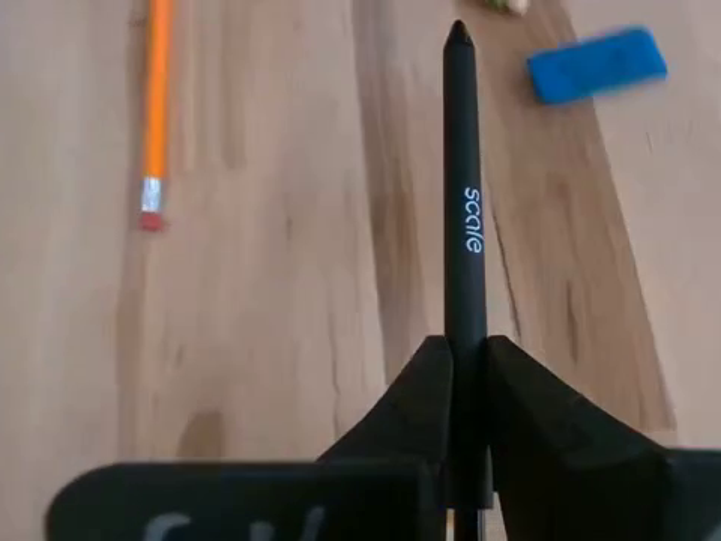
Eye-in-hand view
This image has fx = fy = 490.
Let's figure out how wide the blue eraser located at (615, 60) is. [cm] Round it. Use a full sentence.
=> The breadth of the blue eraser located at (615, 60) is about 2 cm.
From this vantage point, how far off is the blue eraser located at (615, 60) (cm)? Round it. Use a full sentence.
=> The blue eraser located at (615, 60) is at a depth of 18 cm.
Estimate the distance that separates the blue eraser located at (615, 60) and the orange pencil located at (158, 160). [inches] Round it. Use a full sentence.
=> The vector from the blue eraser located at (615, 60) to the orange pencil located at (158, 160) has a length of 7 in.
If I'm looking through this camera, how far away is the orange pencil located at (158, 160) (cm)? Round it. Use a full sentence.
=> The orange pencil located at (158, 160) has a depth from the camera of 19 cm.
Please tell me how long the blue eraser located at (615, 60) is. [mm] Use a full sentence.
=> The estimate for the length of the blue eraser located at (615, 60) is 47 mm.
